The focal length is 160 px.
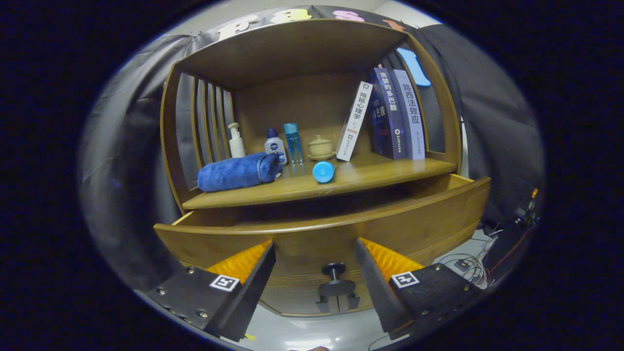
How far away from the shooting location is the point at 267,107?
495 millimetres

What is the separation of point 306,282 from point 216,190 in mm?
256

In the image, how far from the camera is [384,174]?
234 mm

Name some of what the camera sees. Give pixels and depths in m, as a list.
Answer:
- white book (354, 122): 0.359 m
- pump bottle (237, 142): 0.435 m
- cabinet (438, 122): 0.578 m
- drawer (341, 228): 0.140 m
- saucer (321, 157): 0.452 m
- rolled blue towel (237, 171): 0.269 m

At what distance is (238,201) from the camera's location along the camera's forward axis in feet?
0.725

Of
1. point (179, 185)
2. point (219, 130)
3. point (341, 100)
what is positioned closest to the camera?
point (179, 185)

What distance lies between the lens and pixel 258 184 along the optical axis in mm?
285

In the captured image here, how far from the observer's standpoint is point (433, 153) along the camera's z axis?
0.278 m

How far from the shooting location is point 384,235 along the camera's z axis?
0.143 metres

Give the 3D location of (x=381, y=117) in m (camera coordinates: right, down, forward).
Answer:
(0.164, -0.182, 0.341)

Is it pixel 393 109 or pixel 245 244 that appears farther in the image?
pixel 393 109

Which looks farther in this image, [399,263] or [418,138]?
[418,138]

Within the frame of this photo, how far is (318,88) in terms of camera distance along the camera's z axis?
48.2 centimetres

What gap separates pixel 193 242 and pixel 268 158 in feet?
0.747

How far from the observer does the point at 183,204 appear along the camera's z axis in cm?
22.5

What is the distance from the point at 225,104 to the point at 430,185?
0.678 m

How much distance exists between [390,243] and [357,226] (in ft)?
0.164

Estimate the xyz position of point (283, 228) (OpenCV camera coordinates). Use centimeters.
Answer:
(-2.9, 5.0, 14.1)
